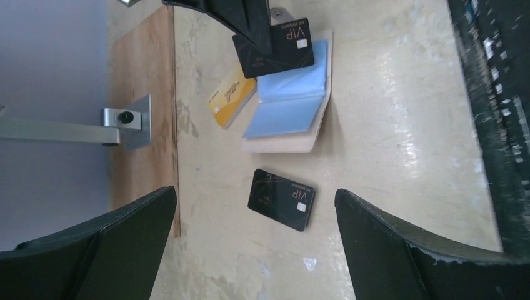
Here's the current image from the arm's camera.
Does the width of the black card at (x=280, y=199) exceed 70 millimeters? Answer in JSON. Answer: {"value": false}
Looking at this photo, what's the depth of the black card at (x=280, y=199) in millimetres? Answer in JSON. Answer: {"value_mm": 333}
